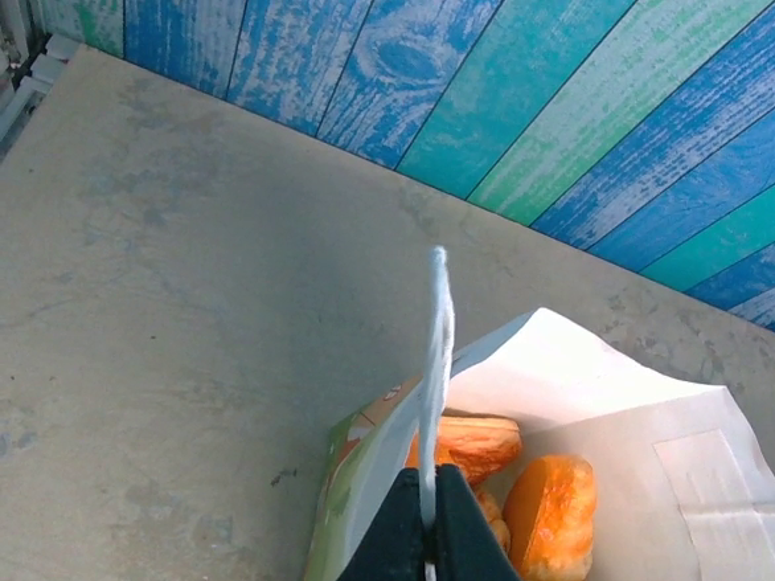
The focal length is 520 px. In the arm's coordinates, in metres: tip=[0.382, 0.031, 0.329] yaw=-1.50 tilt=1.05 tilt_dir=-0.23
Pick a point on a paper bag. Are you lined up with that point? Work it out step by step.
Paper bag: at (697, 544)
Where the gripper would land if lowered vertically: (428, 492)
Gap right in the picture ~ 0.195 m
Gap up in the picture ~ 0.004 m
Picture right, in the arm's axes = (cos(yaw), sin(yaw)) = (cos(-1.50), sin(-1.50)) = (0.071, -0.997)
Picture up, in the arm's axes = (-sin(yaw), cos(yaw)) = (0.997, 0.071)
Move = gap right * picture right + gap up * picture up = 0.195 * (0.071, -0.997) + 0.004 * (0.997, 0.071) = (0.018, -0.194) m
New position = tip + move = (0.382, 0.031) + (0.018, -0.194) = (0.400, -0.163) m
Length of the move = sqrt(0.018**2 + (-0.194)**2) = 0.195 m
Lined up (within 0.02 m)? 0.195 >= 0.02, so no
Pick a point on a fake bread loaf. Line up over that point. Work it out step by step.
Fake bread loaf: at (480, 445)
Where the gripper would land if lowered vertically: (428, 492)
Gap right in the picture ~ 0.130 m
Gap up in the picture ~ 0.066 m
Picture right, in the arm's axes = (cos(yaw), sin(yaw)) = (cos(-1.50), sin(-1.50)) = (0.071, -0.997)
Picture up, in the arm's axes = (-sin(yaw), cos(yaw)) = (0.997, 0.071)
Move = gap right * picture right + gap up * picture up = 0.130 * (0.071, -0.997) + 0.066 * (0.997, 0.071) = (0.075, -0.125) m
New position = tip + move = (0.382, 0.031) + (0.075, -0.125) = (0.457, -0.094) m
Length of the move = sqrt(0.075**2 + (-0.125)**2) = 0.146 m
Already lined up (within 0.02 m)? 0.146 >= 0.02, so no
